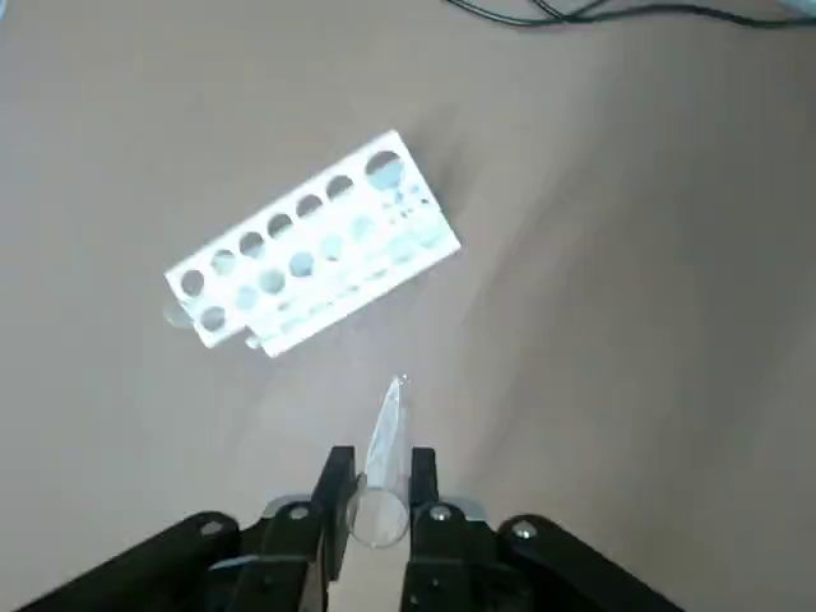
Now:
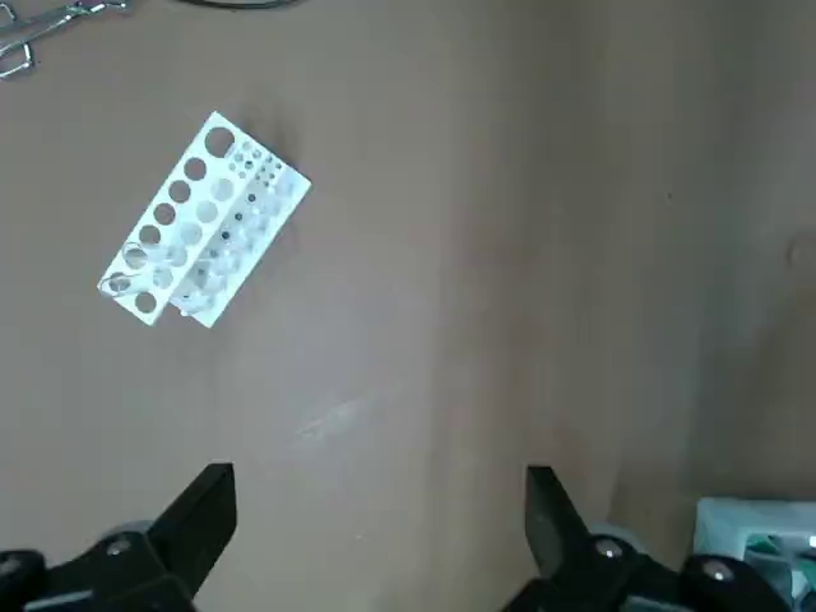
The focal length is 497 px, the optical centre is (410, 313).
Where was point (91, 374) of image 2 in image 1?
[120, 346]
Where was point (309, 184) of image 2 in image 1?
[457, 246]
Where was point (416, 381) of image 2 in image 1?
hidden
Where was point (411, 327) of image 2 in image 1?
[499, 456]
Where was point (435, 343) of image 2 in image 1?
[519, 487]
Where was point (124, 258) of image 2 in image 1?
[213, 256]
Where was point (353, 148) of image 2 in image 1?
[527, 227]
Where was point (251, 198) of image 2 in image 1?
[385, 239]
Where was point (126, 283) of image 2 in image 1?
[201, 289]
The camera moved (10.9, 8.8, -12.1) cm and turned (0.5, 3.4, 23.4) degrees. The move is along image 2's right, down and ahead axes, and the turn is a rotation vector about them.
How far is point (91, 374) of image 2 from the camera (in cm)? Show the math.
Match in image 1: (120, 346)
Lens distortion: small
Without the rotation = (120, 346) rotated by (-0.5, -3.4, -23.4) degrees = (119, 474)
Disparity in y = 474 − 374 = 100 px
Pixels from centre = 474 − 313 = 161 px
Depth = (focal length × move down − pixels from centre × move ahead) ÷ disparity = (497 × 8.8 − 161 × (-12.1)) ÷ 100 = (4373.6 − (-1948.1)) ÷ 100 = 6321.7 ÷ 100 = 63.2 cm
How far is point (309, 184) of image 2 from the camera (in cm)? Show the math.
Match in image 1: (457, 246)
Lens distortion: small
Without the rotation = (457, 246) rotated by (-0.5, -3.4, -23.4) degrees = (399, 243)
Disparity in x = 399 − 309 = 90 px
Pixels from centre = 399 − 410 = -11 px
Depth = (focal length × move right − pixels from centre × move ahead) ÷ disparity = (497 × 10.9 − (-11) × (-12.1)) ÷ 90 = (5417.3 − 133.1) ÷ 90 = 5284.2 ÷ 90 = 58.7 cm
